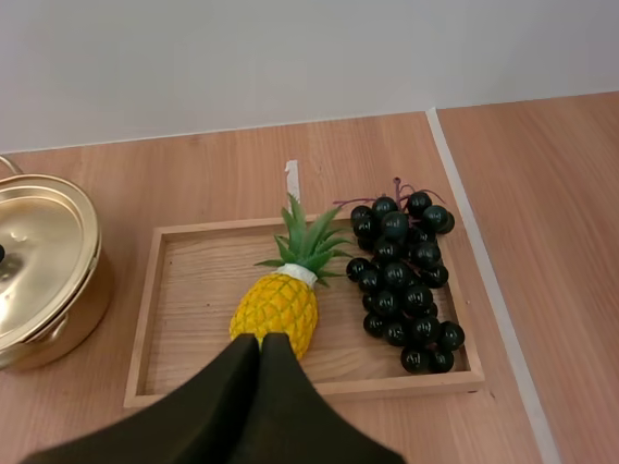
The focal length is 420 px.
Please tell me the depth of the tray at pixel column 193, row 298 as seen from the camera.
approximately 36.6cm
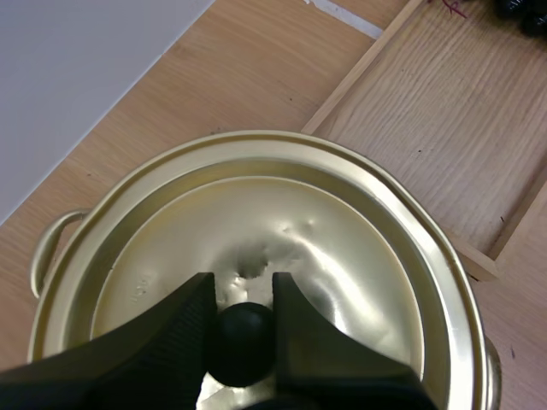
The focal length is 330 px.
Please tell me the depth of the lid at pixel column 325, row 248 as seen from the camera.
approximately 14.3cm
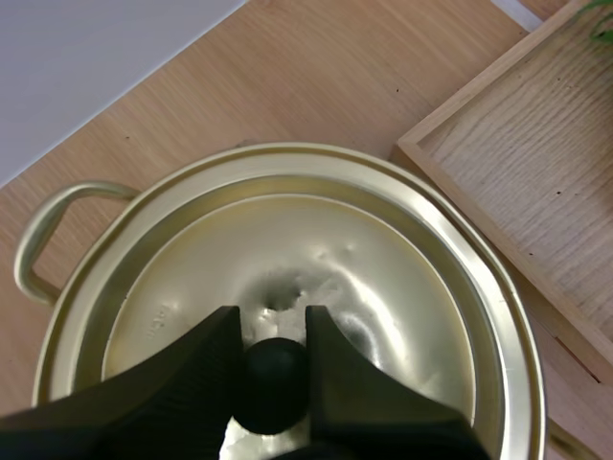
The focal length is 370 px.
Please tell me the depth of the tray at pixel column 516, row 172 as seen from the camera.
approximately 20.5cm
